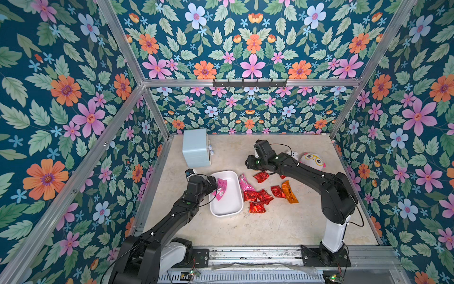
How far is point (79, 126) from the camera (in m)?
0.612
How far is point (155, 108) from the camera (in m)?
1.075
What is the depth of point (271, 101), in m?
1.069
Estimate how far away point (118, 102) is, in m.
0.805
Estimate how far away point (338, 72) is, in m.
0.930
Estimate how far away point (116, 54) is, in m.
0.782
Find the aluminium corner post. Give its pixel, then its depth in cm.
(371, 71), 88.4 cm
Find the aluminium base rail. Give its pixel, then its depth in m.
(229, 264), 0.734 m
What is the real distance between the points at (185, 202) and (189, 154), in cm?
35.9
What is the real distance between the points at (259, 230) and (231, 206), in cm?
18.4
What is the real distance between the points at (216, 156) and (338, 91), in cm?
82.7
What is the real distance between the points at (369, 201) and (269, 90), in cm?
81.2
